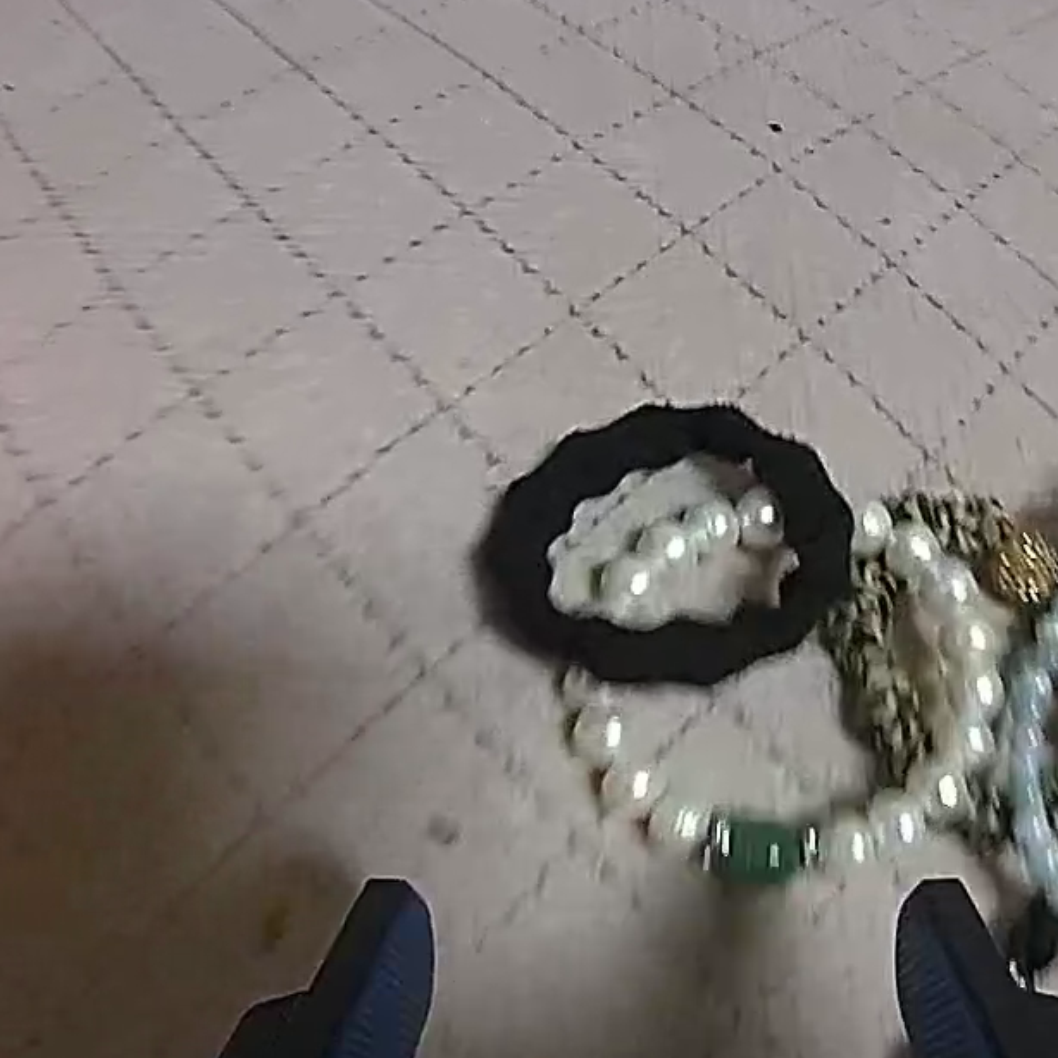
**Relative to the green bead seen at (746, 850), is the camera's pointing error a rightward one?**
No.

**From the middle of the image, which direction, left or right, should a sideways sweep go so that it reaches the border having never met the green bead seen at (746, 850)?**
Left.

